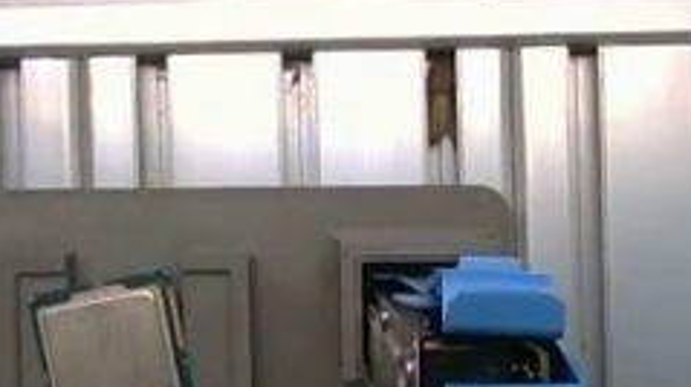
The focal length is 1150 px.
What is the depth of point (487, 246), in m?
0.31
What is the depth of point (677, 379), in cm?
32.2
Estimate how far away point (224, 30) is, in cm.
31.5
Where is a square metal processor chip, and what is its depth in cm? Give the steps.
Pixel: (108, 339)
Endpoints: (44, 368), (180, 341)
Apparent size = sqrt((180 - 44)^2 + (368 - 341)^2) = 139 px
Physical size: about 3.6 cm
Depth = focal length * physical size / apparent size = 1150 * 3.6 / 139 = 29.8 cm
